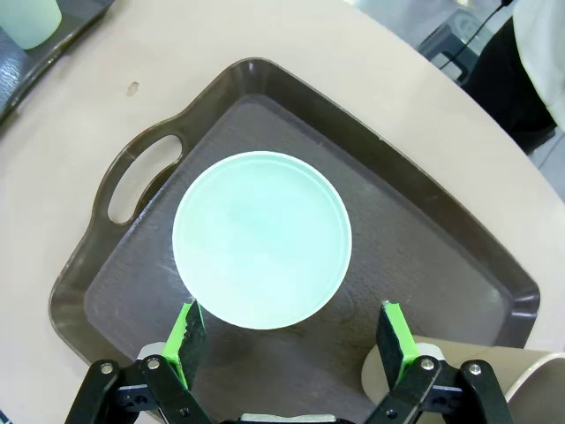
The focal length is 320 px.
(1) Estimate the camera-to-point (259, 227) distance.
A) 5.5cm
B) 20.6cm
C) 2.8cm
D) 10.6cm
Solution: B) 20.6cm
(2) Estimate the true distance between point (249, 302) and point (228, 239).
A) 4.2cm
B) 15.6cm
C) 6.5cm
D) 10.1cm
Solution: A) 4.2cm
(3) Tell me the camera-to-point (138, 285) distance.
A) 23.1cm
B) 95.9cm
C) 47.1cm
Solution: A) 23.1cm
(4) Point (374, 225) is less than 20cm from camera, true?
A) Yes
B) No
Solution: B) No
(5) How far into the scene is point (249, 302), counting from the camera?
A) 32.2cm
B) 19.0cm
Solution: B) 19.0cm
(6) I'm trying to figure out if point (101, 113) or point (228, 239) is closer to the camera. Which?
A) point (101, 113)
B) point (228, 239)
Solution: B) point (228, 239)
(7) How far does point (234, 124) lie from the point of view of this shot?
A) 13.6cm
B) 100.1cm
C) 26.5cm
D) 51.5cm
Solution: C) 26.5cm
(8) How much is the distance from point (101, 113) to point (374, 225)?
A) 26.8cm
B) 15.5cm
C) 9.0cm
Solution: A) 26.8cm
